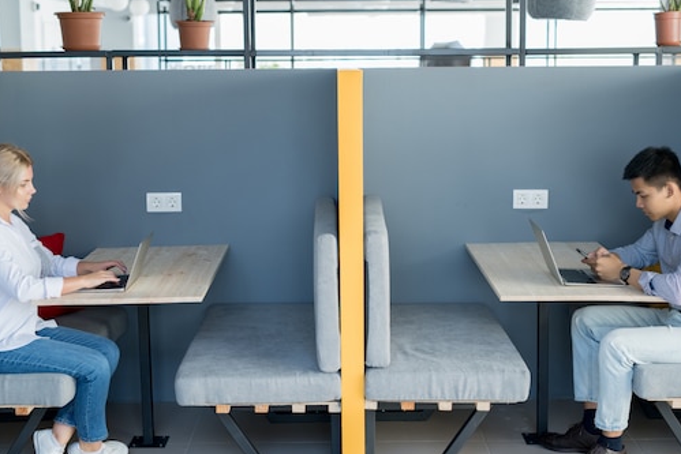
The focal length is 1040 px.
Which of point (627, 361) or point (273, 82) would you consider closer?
point (627, 361)

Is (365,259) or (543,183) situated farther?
(543,183)

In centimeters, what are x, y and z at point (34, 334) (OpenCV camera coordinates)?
(-110, 39, 376)

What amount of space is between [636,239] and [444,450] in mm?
1376

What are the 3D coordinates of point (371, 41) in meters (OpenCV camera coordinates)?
(0.43, -2.52, 14.17)

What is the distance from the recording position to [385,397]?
3600mm

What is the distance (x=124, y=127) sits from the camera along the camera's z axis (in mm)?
4526

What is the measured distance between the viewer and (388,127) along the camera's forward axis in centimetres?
451

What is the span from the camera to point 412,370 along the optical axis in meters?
3.61

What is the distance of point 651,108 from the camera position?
14.9ft

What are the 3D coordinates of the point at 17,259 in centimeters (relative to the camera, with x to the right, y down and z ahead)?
(-114, 11, 366)

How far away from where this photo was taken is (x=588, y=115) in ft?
14.9

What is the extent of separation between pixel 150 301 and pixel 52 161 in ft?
3.91

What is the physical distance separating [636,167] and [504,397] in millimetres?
968

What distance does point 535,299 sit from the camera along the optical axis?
3695 mm

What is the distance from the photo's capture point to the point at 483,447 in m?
4.05

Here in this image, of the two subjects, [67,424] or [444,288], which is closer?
[67,424]

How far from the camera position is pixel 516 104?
4.52 metres

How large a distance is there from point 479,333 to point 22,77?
2.23m

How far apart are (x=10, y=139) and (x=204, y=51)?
38.7 inches

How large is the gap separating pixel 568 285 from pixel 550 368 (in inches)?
39.1
